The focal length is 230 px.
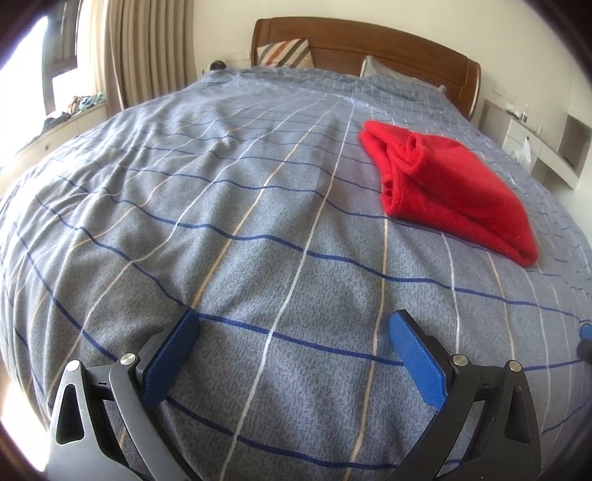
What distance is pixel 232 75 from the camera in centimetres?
82.0

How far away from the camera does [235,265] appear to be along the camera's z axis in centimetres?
11.7

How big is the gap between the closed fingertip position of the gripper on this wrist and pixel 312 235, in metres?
0.042

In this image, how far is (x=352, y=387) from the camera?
0.249ft

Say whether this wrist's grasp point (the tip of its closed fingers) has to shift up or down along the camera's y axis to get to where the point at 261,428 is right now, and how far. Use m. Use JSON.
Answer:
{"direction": "down", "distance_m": 0.033}

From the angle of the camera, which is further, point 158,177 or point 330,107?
point 330,107

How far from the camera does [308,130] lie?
11.20 inches

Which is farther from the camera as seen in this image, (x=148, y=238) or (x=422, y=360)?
(x=148, y=238)

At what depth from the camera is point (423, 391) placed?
2.36 inches

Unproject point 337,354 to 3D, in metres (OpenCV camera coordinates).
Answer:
(0.019, 0.045, 0.086)

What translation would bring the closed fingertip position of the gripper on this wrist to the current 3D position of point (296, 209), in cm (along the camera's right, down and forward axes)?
(0.2, -5.9, 2.1)

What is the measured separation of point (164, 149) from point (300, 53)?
5.227ft

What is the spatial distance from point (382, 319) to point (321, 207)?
88mm

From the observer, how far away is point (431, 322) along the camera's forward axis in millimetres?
96

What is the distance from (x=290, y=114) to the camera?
0.345 meters

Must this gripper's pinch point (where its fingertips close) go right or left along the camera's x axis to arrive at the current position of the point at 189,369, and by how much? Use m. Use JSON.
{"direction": "left", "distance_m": 0.042}

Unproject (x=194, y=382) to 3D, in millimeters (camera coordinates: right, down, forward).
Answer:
(-39, 54, 72)

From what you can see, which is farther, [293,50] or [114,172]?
[293,50]

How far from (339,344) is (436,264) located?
84 mm

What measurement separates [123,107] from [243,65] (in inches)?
40.55

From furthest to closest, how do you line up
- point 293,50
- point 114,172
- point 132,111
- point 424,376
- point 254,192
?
point 293,50
point 132,111
point 114,172
point 254,192
point 424,376

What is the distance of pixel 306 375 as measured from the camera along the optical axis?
7.9cm

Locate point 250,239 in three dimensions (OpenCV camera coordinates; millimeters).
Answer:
(-25, -3, 131)

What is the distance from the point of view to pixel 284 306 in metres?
0.101

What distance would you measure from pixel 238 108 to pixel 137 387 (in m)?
0.441

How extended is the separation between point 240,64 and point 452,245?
2100mm

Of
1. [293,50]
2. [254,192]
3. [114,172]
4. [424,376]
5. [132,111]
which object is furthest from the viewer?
[293,50]
